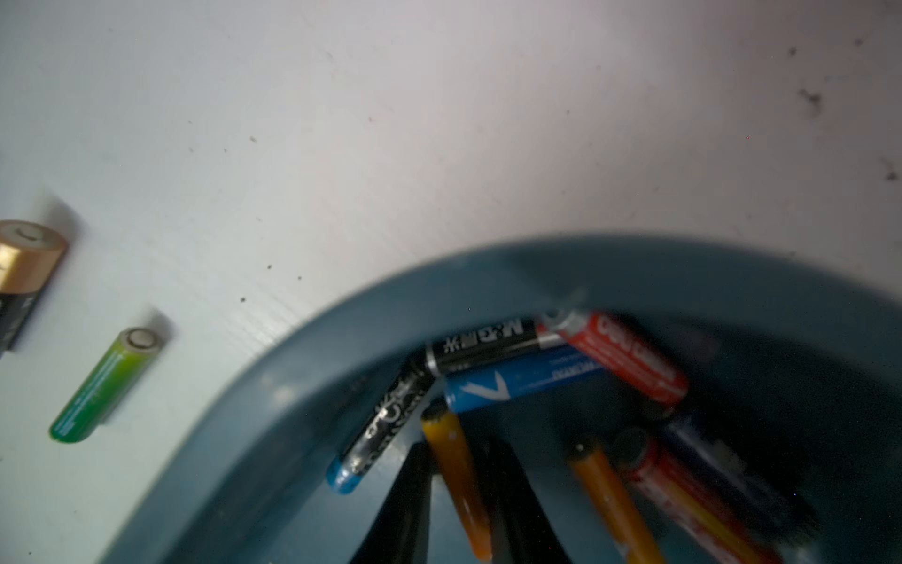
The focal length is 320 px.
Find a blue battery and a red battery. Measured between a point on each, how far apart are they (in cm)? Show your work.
Blue battery: at (484, 386), depth ~ 8.0 cm
Red battery: at (596, 333), depth ~ 7.3 cm
Gap across the image ~ 2.8 cm
Depth gap = 8.0 - 7.3 = 0.7 cm
Total distance = sqrt(gap across the image**2 + depth gap**2) = sqrt(2.8**2 + 0.7**2) = 2.9 cm
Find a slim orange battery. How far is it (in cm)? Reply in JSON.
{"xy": [443, 431], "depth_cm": 8.4}
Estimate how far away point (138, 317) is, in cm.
9.3
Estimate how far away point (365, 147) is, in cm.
8.2
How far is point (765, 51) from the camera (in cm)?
7.3
